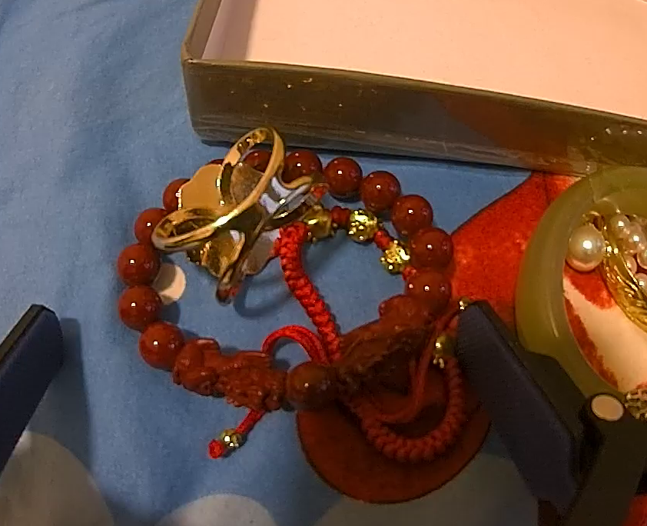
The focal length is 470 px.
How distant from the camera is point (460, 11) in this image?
7.57 inches

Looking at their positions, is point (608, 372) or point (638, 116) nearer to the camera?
point (608, 372)

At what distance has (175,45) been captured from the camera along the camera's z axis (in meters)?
0.163

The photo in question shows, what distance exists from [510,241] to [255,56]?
0.361 feet

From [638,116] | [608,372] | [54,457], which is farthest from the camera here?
[638,116]

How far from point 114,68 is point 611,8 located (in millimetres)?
282

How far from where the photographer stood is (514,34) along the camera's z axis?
0.189 m

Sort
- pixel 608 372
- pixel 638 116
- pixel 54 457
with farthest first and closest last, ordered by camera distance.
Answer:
pixel 638 116 → pixel 608 372 → pixel 54 457

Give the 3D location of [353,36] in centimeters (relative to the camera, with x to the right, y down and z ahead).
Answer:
(1.4, -8.9, 17.3)

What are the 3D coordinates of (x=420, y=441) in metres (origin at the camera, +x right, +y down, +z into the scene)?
(0.024, 0.043, 0.106)

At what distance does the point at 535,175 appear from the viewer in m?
0.150

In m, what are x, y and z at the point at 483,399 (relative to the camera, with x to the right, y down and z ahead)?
(0.037, 0.032, 0.101)

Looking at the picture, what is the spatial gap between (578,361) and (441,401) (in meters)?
0.036

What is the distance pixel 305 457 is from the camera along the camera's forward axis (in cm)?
10.3

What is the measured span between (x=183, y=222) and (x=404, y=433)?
0.236ft

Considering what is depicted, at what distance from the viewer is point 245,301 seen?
12.0 centimetres

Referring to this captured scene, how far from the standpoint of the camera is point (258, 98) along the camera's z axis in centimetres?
12.4

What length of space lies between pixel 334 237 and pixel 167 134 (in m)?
0.063

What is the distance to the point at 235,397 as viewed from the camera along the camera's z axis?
0.102 metres

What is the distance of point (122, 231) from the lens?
124mm

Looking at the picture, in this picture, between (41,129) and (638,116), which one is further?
(638,116)

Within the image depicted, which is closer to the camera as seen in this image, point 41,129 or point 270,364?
point 270,364

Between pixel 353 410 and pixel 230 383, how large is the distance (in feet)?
0.095
